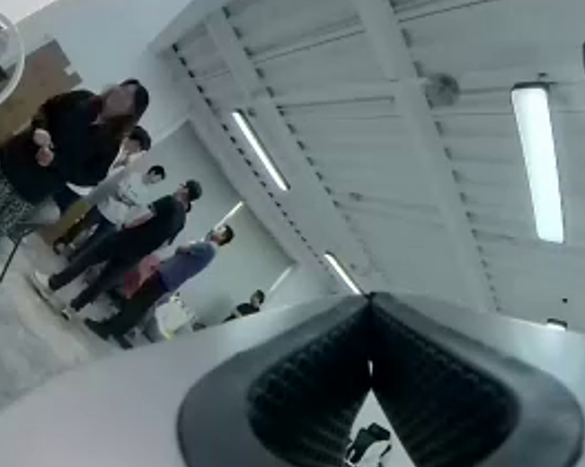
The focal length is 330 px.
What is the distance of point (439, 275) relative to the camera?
393.9 cm

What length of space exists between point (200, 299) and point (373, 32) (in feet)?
17.367

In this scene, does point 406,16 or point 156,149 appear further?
point 156,149

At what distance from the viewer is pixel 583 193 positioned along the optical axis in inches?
67.61

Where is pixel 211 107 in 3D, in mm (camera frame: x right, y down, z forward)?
(-1288, -1858, 4923)

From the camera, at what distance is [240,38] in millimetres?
3046

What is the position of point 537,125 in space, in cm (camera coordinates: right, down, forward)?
(116.7, -47.2, 127.6)

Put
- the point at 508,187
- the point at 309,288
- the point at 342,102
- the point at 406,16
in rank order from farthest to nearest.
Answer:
the point at 309,288, the point at 342,102, the point at 508,187, the point at 406,16

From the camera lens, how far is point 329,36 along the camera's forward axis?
7.248ft

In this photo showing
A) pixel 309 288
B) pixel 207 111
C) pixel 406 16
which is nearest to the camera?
pixel 406 16

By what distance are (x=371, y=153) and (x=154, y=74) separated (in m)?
3.447

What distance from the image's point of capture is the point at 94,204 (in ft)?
14.174

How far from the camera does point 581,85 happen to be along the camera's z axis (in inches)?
47.89

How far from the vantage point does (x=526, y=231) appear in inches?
93.11

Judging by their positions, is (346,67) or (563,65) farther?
(346,67)

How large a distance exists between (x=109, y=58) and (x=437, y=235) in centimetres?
469.7

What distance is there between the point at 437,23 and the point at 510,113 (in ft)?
2.403

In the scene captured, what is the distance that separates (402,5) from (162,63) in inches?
156.90

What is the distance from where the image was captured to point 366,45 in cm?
204.6

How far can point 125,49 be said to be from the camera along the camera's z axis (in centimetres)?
410.0

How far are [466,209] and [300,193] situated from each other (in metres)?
2.543

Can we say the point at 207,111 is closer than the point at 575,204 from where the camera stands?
No

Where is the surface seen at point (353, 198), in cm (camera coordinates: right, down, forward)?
(71.0, -40.7, 394.3)
